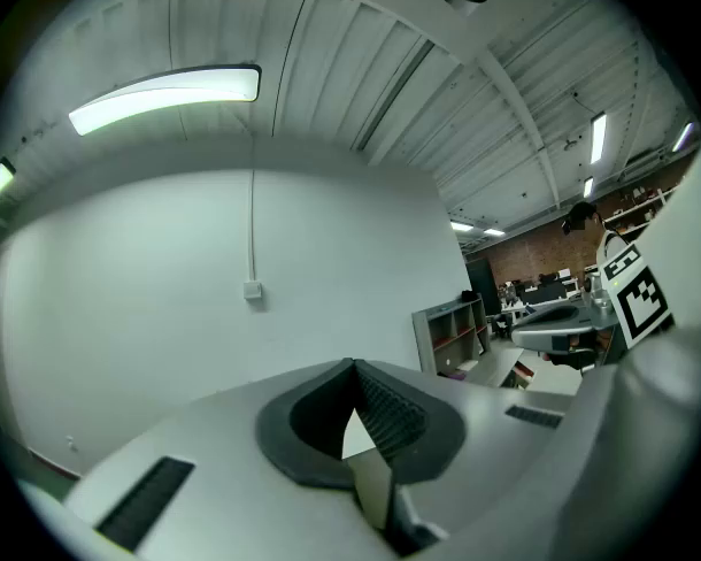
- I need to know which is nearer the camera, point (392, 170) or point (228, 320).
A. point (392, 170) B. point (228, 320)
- B. point (228, 320)
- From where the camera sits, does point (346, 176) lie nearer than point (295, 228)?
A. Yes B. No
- B. No
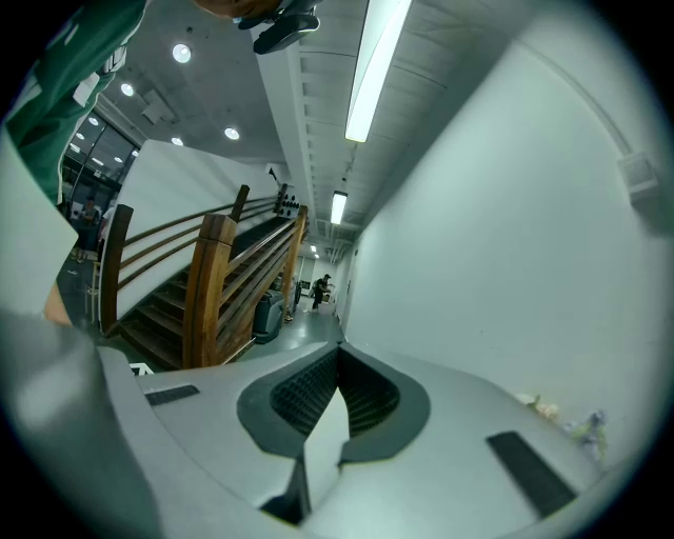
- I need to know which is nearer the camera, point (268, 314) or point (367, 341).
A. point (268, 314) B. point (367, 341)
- B. point (367, 341)
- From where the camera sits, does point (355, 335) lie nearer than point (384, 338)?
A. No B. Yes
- A. No
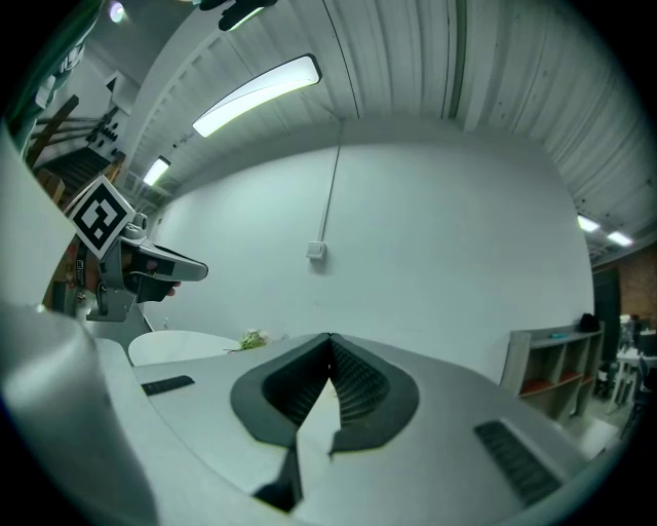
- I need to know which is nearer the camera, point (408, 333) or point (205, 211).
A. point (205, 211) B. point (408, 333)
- B. point (408, 333)
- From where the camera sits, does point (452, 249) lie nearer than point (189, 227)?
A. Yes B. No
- A. Yes
